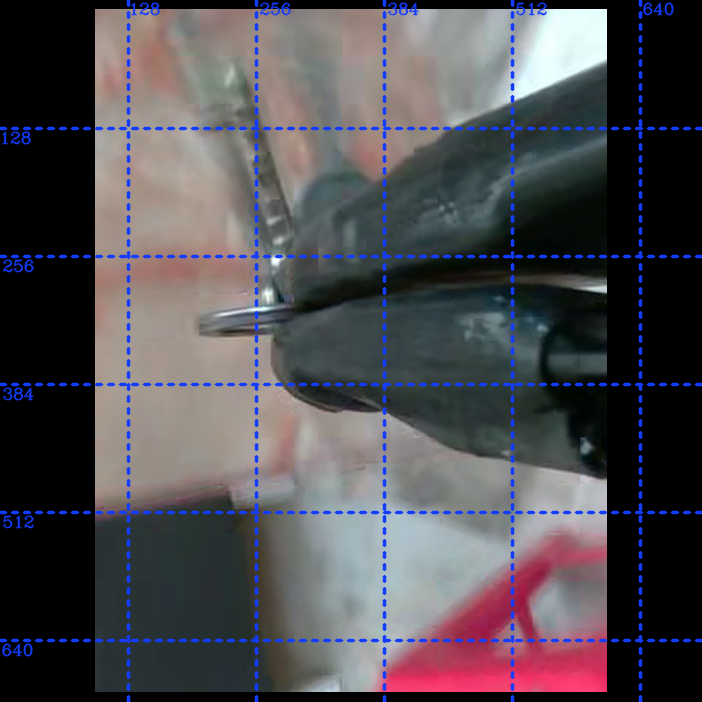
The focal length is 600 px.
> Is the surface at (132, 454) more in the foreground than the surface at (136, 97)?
yes
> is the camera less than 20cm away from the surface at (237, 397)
no
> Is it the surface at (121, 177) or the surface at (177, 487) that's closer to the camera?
the surface at (177, 487)
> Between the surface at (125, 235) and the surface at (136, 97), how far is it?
roughly 12.5cm
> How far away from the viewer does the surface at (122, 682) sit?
roughly 85.1cm
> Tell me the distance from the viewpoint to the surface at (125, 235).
roughly 37.5cm
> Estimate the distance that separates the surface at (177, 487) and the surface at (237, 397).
roughly 7.0cm
